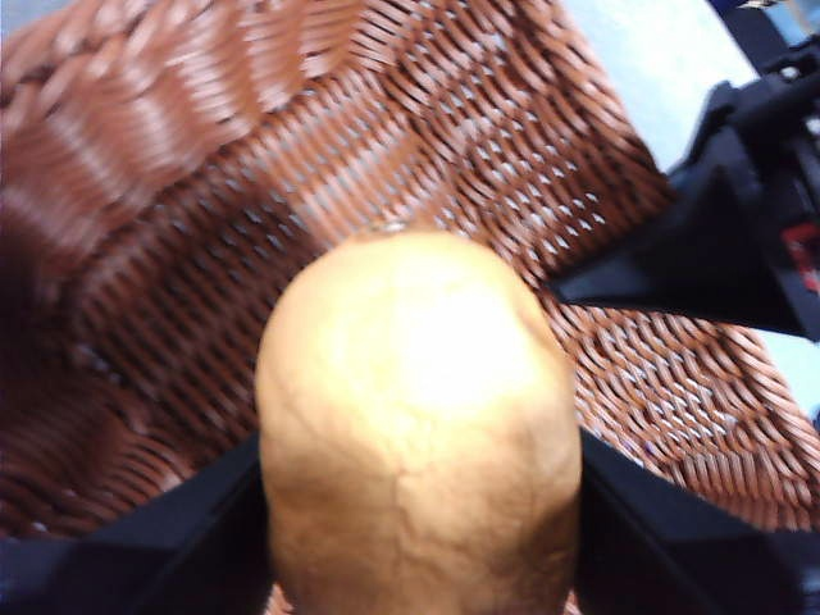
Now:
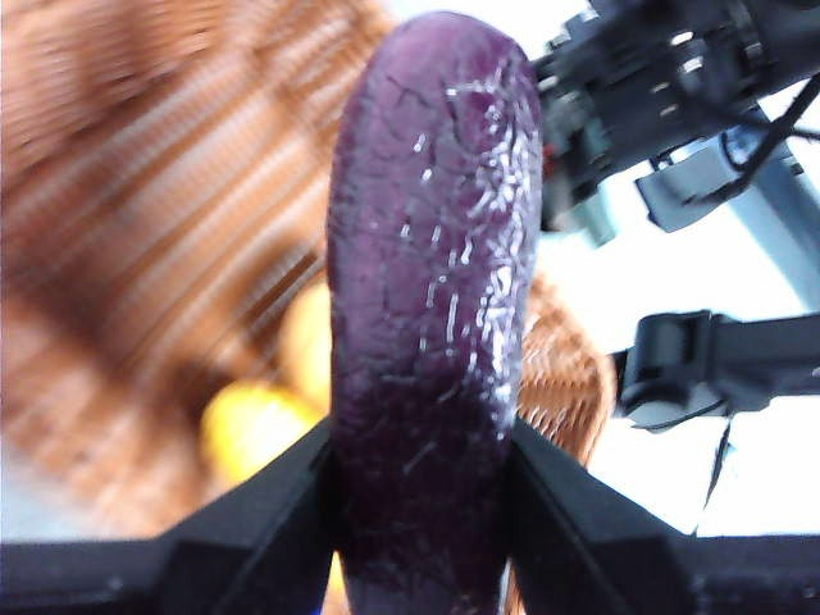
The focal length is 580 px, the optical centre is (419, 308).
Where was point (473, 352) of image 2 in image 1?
moved
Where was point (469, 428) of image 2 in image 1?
moved
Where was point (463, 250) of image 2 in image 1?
moved
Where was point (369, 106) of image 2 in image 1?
moved
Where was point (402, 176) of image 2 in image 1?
moved
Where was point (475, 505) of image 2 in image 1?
moved
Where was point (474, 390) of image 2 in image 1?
moved
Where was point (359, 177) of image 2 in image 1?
moved
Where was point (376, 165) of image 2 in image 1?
moved
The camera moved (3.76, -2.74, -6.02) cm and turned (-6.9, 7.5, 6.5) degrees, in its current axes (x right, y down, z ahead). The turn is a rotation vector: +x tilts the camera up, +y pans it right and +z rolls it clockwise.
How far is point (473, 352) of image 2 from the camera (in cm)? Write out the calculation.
Same point in image 1: it moved, so can't triangulate
Depth by eye ≈ 9.3 cm
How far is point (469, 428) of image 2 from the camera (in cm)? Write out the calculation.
Same point in image 1: it moved, so can't triangulate
Depth by eye ≈ 9.6 cm
